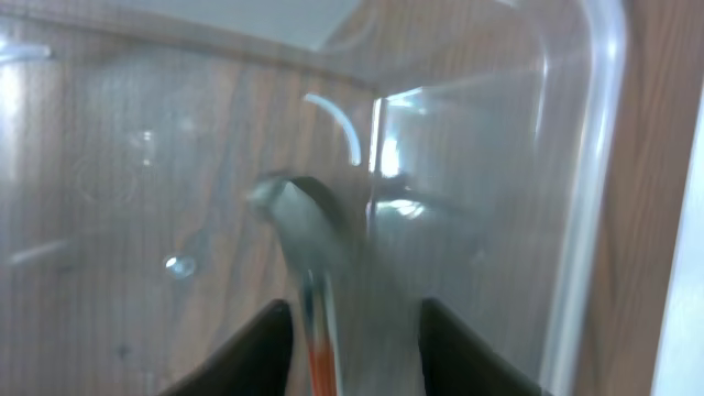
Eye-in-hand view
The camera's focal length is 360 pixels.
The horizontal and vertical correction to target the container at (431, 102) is 4.1 cm to the right and 4.0 cm up.
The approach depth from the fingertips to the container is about 11.0 cm.
